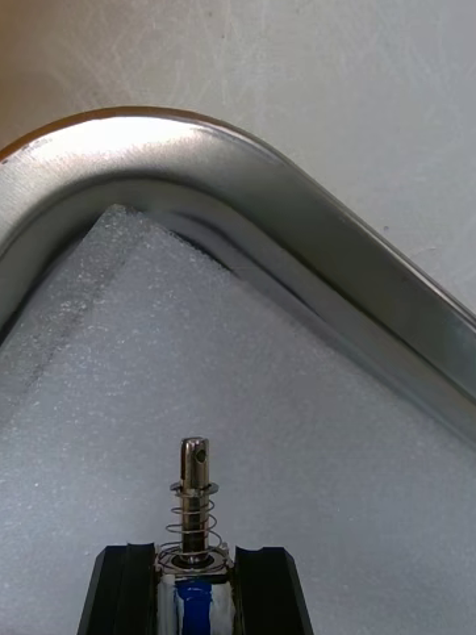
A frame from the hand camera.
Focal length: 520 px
Q: Which is closer to the camera if you compare the point at [197, 589] and the point at [7, 584]? Reply in plain English.
A: Looking at the point at [197, 589] and the point at [7, 584], the camera sits closer to the point at [197, 589].
Q: How far does the camera sit from the point at [422, 237]? Reply in plain English.
A: The point at [422, 237] sits 12.2cm from the camera.
Q: how far away is the metal tray located at [288, 209] from the camera in this shot
Reply in plain English.
A: The metal tray located at [288, 209] sits 8.7cm from the camera.
Q: How distant is the metal tray located at [288, 209] from the point at [7, 584]? Reply in plain English.
A: Between the point at [7, 584] and the metal tray located at [288, 209], the distance is 11.5cm.
